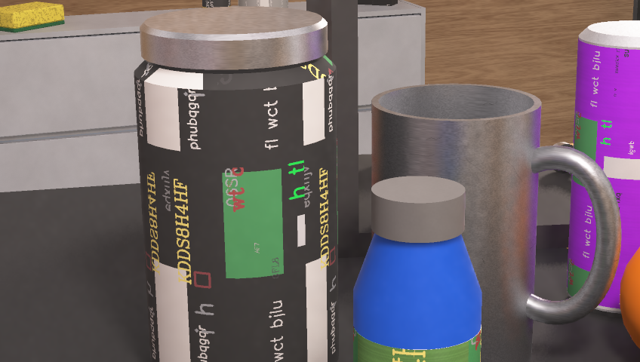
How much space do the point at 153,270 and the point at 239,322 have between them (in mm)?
43

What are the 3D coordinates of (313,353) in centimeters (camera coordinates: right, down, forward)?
(-0.3, 7.0, 50.0)

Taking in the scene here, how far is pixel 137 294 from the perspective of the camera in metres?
0.615

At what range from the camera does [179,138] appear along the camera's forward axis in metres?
0.466

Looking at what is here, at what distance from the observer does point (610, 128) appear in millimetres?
551

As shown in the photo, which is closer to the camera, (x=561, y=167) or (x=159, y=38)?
(x=159, y=38)

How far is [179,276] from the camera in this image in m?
0.483

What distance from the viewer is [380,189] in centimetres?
39.1

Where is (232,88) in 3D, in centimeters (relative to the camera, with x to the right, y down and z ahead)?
(-3.3, -3.4, 45.5)

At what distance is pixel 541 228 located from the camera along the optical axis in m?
0.668

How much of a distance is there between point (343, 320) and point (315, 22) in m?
0.164

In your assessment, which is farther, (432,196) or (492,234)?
(492,234)

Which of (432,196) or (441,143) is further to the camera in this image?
(441,143)

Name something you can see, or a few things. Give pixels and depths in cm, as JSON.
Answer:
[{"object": "bottle", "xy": [417, 277], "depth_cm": 38.1}]

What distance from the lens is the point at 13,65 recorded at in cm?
190.5

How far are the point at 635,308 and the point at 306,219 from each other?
0.143 metres

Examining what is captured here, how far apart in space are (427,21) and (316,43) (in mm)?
2625

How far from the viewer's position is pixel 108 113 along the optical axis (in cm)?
197.3
